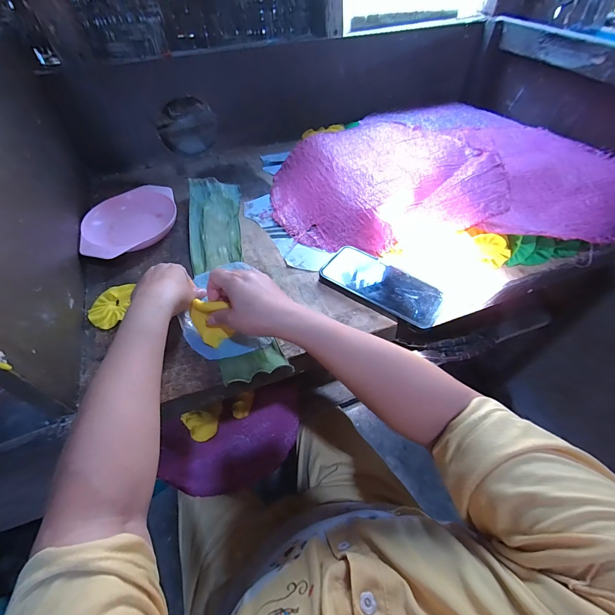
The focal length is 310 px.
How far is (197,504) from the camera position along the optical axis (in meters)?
0.531

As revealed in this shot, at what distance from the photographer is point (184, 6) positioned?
0.639 m

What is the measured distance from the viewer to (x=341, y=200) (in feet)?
1.726

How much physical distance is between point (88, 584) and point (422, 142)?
2.450ft

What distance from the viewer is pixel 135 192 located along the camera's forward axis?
539mm

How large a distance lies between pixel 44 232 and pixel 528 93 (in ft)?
3.119

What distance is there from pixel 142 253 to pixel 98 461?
1.165 ft

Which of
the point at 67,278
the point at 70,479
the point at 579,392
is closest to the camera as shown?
the point at 70,479

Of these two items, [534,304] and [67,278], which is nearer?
[67,278]

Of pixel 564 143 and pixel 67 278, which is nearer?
pixel 67 278

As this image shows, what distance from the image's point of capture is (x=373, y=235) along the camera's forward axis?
47.9cm

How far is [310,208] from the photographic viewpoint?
548mm

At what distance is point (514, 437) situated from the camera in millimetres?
251

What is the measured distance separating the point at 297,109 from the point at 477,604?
0.808 m

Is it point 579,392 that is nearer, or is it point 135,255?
point 135,255

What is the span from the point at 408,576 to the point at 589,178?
65.7 centimetres

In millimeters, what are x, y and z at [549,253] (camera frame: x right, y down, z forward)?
(354, -80, 477)

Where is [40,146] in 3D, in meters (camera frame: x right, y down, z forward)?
(-0.389, -0.236, 0.440)

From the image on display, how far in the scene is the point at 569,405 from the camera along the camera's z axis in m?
0.845

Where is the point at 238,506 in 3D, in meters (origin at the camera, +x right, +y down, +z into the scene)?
(-0.121, 0.339, 0.535)

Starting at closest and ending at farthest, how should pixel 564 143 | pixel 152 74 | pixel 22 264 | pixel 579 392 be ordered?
pixel 22 264, pixel 152 74, pixel 564 143, pixel 579 392

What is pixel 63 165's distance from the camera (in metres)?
0.508

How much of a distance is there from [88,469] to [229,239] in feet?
1.222
